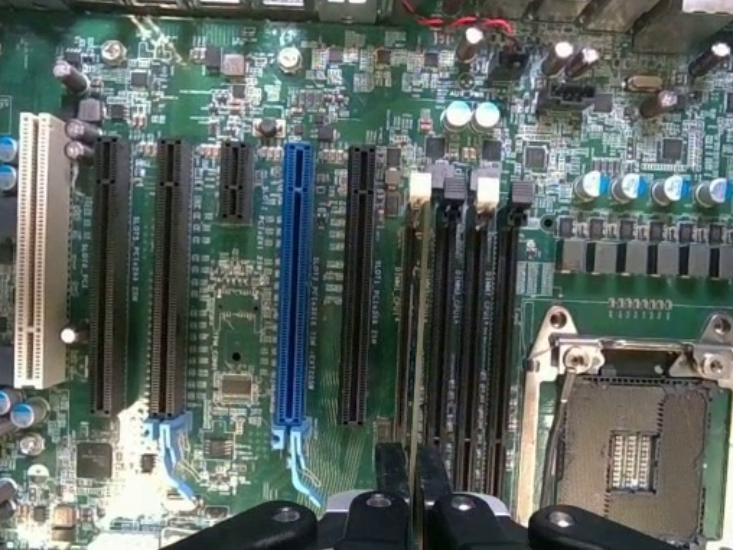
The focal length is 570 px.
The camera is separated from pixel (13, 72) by 7.3in.
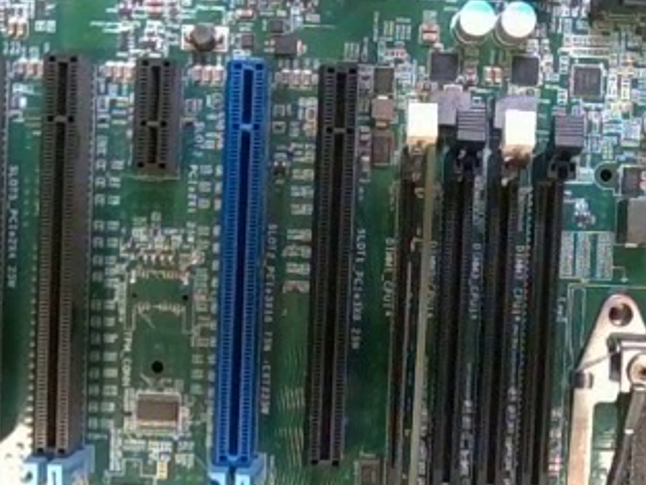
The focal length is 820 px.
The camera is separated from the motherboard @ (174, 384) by 7.4in.
